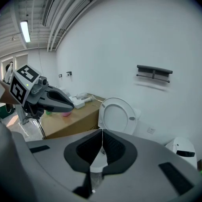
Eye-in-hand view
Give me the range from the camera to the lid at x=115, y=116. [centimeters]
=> 52.2
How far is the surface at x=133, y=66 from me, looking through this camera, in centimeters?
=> 49.9
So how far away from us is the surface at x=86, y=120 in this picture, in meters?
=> 0.549
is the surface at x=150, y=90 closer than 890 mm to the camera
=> yes
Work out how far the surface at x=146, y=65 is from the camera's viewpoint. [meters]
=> 0.358
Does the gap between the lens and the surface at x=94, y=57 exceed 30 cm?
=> yes
